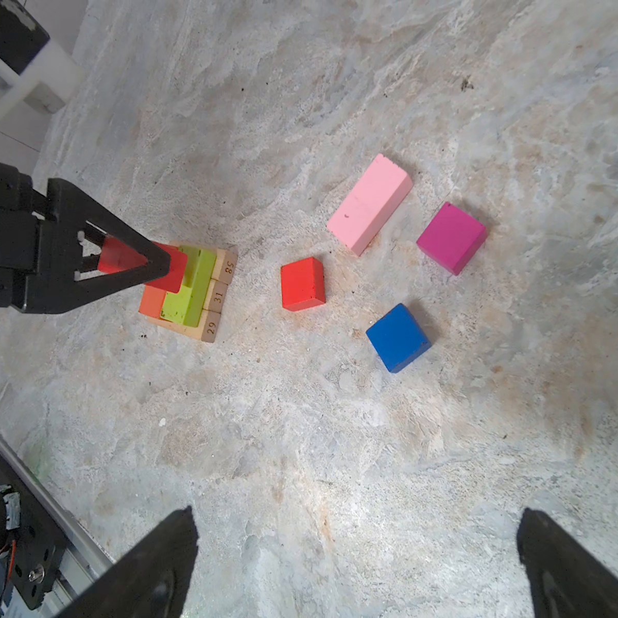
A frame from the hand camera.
Tell me the move, in the camera's own directions (left/right, up/down, forward/back), that brings the magenta cube located at (452, 237) to where the red cube located at (302, 275) is. Measure in cm. Positive means left and down and forward.

(9.7, 1.5, 4.3)

Is the magenta cube located at (452, 237) narrow enough for a 2cm grip? Return a boolean.

False

In the wrist camera image, does the blue cube located at (397, 338) need to be moved right or left to be at the red cube located at (302, 275)?

left

In the robot's view, is the blue cube located at (397, 338) narrower than 5.2cm? Return a boolean.

True

which way does the magenta cube located at (452, 237) move in the image to get to the blue cube located at (397, 338), up or down?

down

Does the red cube located at (302, 275) span more than 5cm in width? Return a boolean.

False

